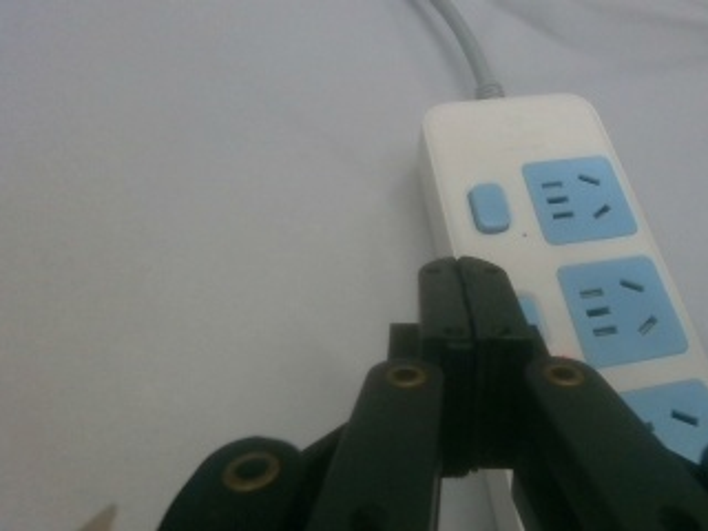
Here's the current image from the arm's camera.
Is it false that the power strip sits left of the photo's centre?

Yes.

If the image were flipped top to bottom before planning, on which side, left or right, would the blue switch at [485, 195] appear?

Right.

Is a right pan the correct fix for the blue switch being off-centre?

Yes.

